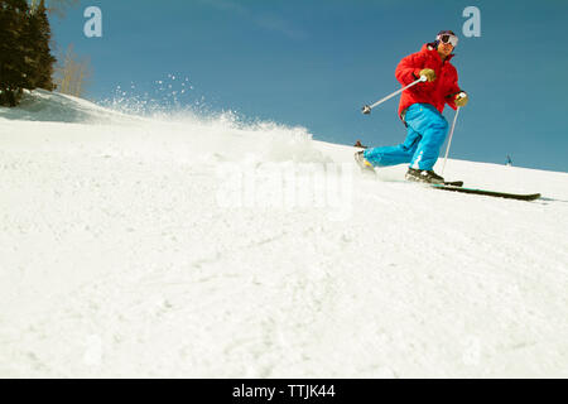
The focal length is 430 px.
Looking through the camera, the red ski jacket is about 4.77 meters away.
The distance from the camera to the ski boot located at (424,176) comes out to 4.42 meters.
Of the ski located at (489,192) and the skier located at (422,110), the lower depth value goes to the ski.
Between the blue ski pants and pixel (182,316), the lens is nearest to pixel (182,316).
Depth-wise, of pixel (94,341) and pixel (415,59), the nearer is pixel (94,341).
Pixel (237,328) sits 1.75 meters from the camera.
